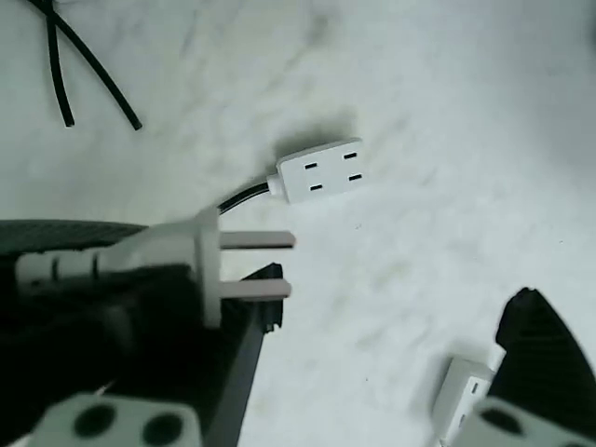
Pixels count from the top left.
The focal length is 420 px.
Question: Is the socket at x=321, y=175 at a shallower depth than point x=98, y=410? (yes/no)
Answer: No.

